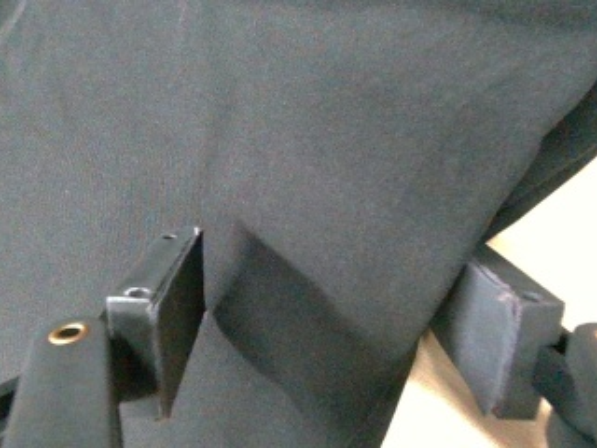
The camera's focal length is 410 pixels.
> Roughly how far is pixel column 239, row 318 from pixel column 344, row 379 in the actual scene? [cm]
2.6cm
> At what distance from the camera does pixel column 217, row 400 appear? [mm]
90mm
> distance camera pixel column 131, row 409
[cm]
6.6cm
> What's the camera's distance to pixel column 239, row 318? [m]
0.090m
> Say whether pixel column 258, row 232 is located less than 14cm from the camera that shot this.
yes
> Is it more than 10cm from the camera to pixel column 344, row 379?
no
